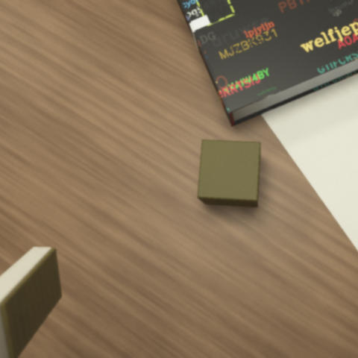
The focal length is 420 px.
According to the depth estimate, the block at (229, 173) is 19 cm from the camera.
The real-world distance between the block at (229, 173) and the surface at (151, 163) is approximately 5 cm.
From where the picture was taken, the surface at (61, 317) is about 22 cm away.
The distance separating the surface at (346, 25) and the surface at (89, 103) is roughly 14 cm.
